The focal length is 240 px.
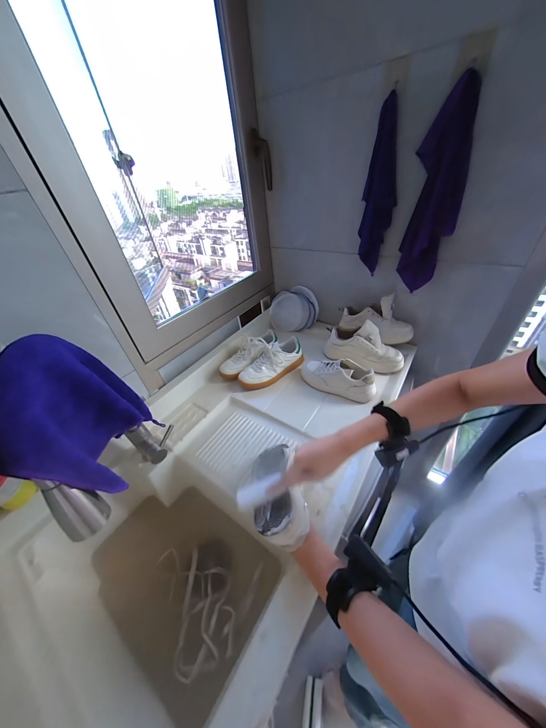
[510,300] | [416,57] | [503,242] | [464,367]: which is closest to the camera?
[416,57]

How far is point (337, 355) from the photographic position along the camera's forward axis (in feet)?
2.730

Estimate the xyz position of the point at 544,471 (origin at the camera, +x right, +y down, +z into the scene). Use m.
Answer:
(0.231, 0.092, 0.207)

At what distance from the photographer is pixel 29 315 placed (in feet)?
1.548

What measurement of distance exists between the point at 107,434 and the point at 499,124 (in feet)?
3.228

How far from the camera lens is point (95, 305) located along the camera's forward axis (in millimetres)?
543

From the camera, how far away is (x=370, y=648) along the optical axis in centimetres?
28.1

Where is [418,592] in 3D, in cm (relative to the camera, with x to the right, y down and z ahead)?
(20.8, 32.6, 34.8)

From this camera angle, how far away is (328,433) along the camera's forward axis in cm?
65.0

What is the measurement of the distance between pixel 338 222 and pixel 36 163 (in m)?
0.836

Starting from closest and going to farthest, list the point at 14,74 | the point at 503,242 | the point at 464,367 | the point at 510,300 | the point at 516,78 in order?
the point at 14,74, the point at 516,78, the point at 503,242, the point at 510,300, the point at 464,367

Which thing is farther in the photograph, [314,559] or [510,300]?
[510,300]

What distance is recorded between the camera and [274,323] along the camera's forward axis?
1.052 m

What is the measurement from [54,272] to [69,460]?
38.5 cm

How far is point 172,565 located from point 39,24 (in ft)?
5.140

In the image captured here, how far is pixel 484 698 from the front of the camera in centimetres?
22.6

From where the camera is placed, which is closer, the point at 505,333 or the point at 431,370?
the point at 505,333

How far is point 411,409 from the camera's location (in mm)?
406

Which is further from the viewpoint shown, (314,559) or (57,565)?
(57,565)

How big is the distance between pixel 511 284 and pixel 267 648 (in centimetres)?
96.1

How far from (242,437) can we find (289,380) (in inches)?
9.14

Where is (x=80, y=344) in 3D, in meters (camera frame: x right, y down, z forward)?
(-0.434, -0.044, 0.549)

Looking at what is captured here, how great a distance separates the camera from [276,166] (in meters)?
0.762
